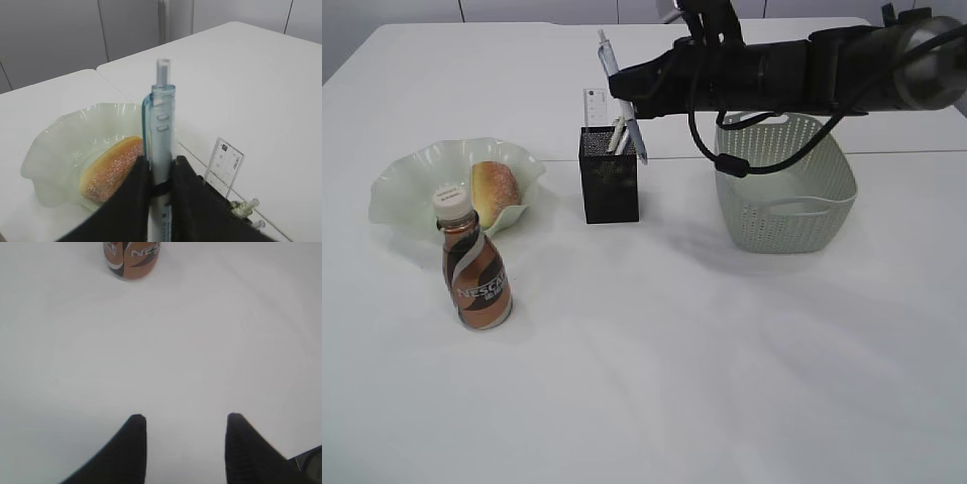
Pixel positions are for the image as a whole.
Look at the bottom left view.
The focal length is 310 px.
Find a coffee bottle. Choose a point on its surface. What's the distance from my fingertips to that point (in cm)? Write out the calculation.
Where the fingertips would meet: at (187, 436), depth ≈ 12.0 cm
Coffee bottle: at (133, 244), depth ≈ 27.7 cm
Ahead = object depth - fingertip depth = 27.7 - 12.0 = 15.7 cm
Right of the fingertips ≈ -4.5 cm
Down from the fingertips ≈ -12.9 cm
Straight-line distance = √(ahead² + right² + down²) = √(15.7² + (-4.5)² + (-12.9)²) = 20.8 cm
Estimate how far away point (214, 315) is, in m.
0.361
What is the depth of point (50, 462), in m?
0.296
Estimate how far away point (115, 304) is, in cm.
33.9
